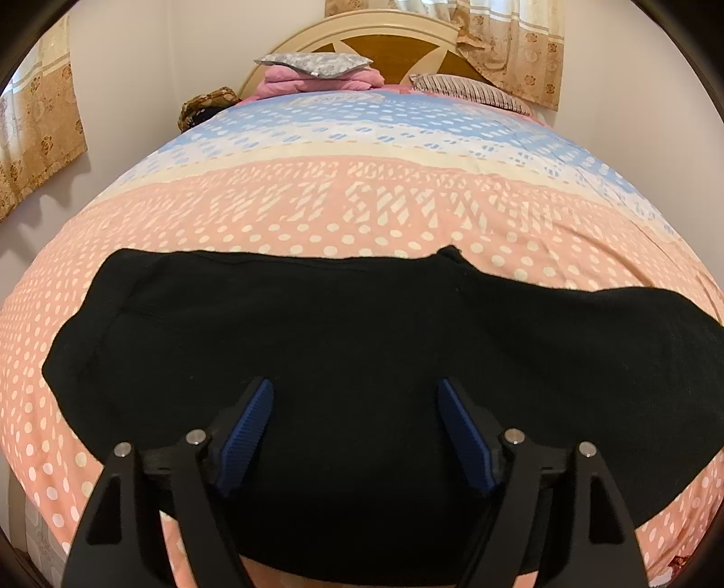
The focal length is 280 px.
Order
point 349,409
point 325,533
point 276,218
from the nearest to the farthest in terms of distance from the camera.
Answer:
point 325,533
point 349,409
point 276,218

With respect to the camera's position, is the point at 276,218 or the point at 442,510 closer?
the point at 442,510

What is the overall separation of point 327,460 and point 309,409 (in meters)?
0.022

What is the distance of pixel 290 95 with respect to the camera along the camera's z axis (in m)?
0.884

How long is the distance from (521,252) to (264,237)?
0.653 feet

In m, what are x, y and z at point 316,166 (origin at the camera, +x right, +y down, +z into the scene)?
(-0.043, -0.166, 0.292)

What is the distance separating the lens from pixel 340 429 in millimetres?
98

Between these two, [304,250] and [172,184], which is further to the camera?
[172,184]

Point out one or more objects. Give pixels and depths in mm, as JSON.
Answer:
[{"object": "bedspread", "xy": [343, 203], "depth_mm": 234}]

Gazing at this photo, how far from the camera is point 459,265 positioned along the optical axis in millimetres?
153

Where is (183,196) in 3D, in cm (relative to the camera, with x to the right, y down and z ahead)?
(-20.5, -13.6, 26.8)

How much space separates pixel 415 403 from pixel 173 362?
11.5 cm

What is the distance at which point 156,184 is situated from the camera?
0.311 metres

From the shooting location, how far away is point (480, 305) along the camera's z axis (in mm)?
135

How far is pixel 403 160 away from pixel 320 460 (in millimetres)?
333

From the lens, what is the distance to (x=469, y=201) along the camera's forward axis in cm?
24.2

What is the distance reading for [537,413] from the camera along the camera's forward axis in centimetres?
9.8

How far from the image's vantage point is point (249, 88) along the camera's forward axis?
1213mm
